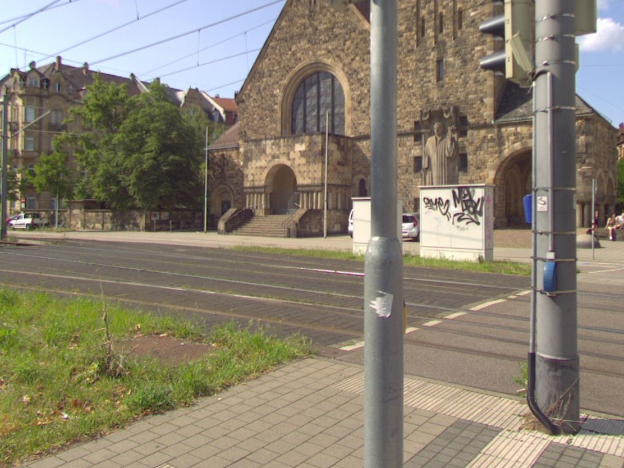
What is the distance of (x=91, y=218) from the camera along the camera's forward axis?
49352mm

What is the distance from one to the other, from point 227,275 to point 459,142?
1007 inches

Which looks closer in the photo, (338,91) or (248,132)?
(338,91)

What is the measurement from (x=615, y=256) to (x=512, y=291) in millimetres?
14394

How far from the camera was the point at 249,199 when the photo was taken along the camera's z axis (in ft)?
136

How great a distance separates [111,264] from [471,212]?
9.84 metres

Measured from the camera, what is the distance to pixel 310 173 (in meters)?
37.7

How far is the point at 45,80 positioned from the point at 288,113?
143 ft

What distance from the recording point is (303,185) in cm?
3816

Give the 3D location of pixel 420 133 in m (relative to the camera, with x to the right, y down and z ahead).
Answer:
(7.09, -6.44, 36.38)

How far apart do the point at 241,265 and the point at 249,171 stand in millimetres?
26551

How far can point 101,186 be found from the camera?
1792 inches

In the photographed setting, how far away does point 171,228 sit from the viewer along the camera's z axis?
153 ft

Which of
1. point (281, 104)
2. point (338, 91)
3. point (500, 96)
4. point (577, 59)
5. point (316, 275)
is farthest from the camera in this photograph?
point (281, 104)

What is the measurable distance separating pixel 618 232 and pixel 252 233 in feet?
71.5

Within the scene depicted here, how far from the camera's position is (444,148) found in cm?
3505

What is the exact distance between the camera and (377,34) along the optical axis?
2174mm

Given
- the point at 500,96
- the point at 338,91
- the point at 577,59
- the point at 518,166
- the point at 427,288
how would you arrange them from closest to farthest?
1. the point at 577,59
2. the point at 427,288
3. the point at 500,96
4. the point at 518,166
5. the point at 338,91

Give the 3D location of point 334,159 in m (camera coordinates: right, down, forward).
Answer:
(1.52, -5.02, 38.35)

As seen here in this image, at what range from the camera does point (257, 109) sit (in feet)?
149

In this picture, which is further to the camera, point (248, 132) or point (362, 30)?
point (248, 132)

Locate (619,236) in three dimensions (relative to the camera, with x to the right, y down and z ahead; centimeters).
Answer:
(1609, 10, 2957)

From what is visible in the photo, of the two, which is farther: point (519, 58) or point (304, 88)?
point (304, 88)
